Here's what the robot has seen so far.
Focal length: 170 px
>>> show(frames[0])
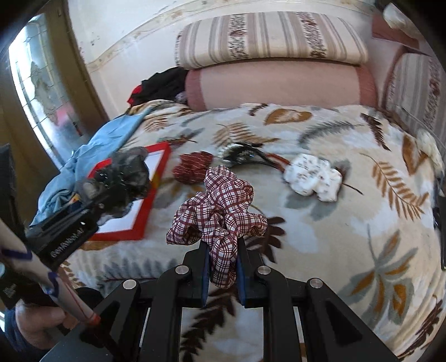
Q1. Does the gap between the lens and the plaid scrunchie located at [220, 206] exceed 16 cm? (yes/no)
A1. No.

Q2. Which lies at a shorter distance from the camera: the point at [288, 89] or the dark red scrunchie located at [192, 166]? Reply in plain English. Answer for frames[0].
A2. The dark red scrunchie located at [192, 166] is the nearer one.

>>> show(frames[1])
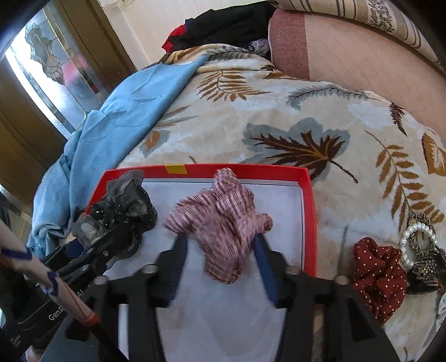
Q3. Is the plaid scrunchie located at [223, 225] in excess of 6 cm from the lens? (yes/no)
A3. Yes.

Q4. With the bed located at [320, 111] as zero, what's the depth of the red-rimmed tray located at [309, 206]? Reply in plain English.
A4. -8.5 cm, approximately.

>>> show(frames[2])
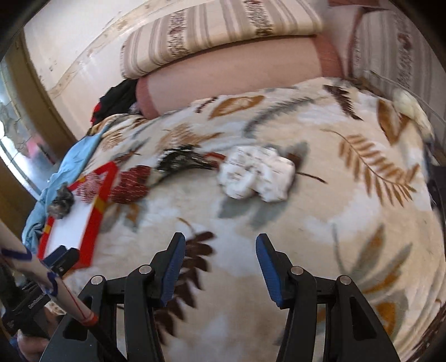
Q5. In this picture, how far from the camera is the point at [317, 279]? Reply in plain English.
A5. Depth: 7.0 cm.

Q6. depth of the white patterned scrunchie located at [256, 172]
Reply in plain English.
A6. The white patterned scrunchie located at [256, 172] sits about 19.2 cm away.

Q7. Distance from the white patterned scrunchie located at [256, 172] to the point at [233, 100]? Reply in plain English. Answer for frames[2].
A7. My estimate is 32.9 cm.

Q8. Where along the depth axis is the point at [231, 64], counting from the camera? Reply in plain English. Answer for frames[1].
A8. Estimated at 32.9 cm.

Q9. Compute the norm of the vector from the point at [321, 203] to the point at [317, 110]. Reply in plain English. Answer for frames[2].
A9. The distance is about 23.1 cm.

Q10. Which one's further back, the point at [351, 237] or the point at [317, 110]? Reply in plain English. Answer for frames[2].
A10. It's the point at [317, 110].

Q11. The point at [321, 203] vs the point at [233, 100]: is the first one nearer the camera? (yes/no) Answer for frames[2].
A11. Yes.

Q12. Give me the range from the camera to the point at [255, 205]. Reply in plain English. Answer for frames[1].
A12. The camera is 16.0 cm from the point at [255, 205].

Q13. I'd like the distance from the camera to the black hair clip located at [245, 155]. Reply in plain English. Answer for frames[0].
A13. It's about 31.6 cm away.

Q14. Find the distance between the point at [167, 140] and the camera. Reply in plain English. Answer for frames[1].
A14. Roughly 25.3 cm from the viewpoint.

